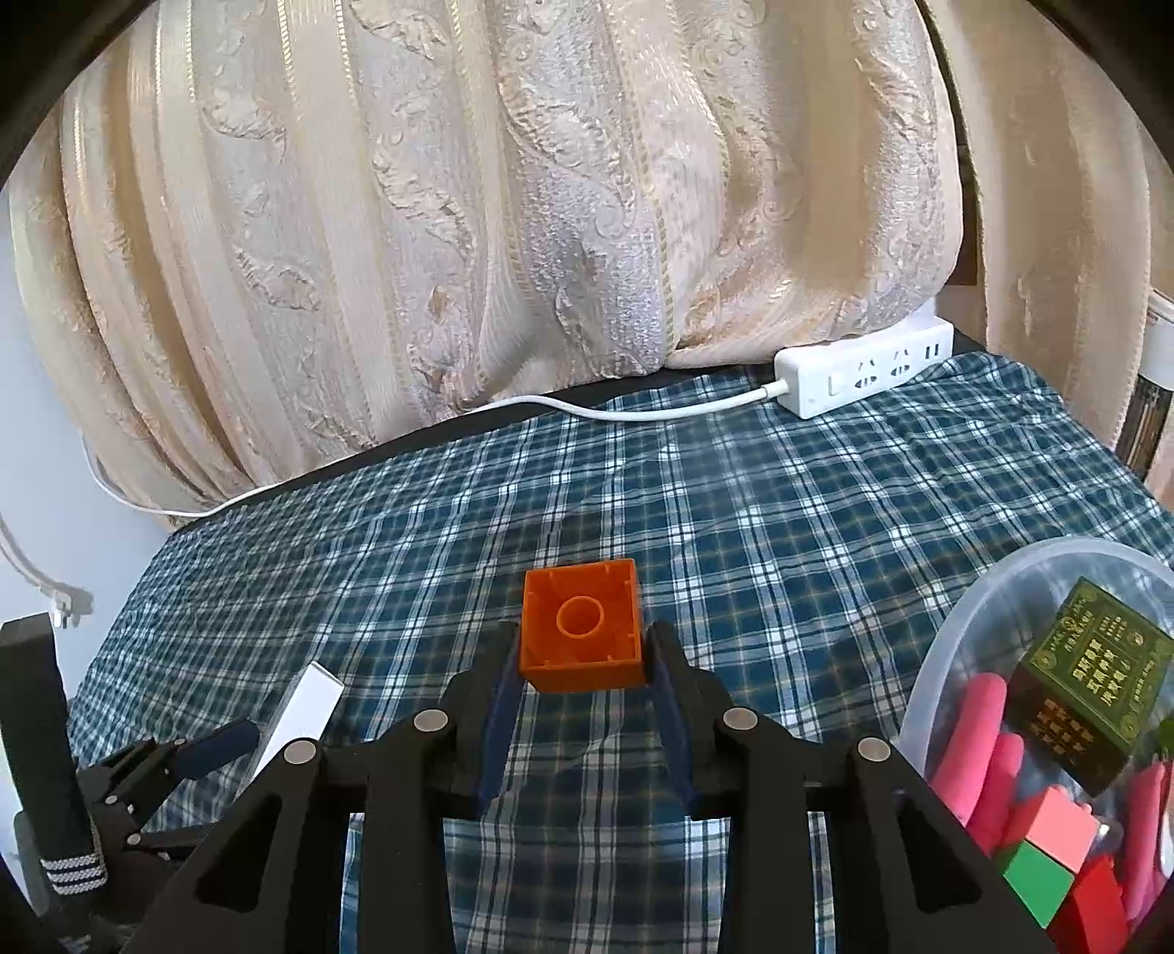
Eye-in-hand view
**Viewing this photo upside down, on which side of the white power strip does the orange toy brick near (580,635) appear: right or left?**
right

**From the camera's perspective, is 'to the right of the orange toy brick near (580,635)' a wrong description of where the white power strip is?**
no

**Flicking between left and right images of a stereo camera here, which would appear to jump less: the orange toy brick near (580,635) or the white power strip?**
the white power strip

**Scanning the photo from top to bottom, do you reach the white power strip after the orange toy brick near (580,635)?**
no

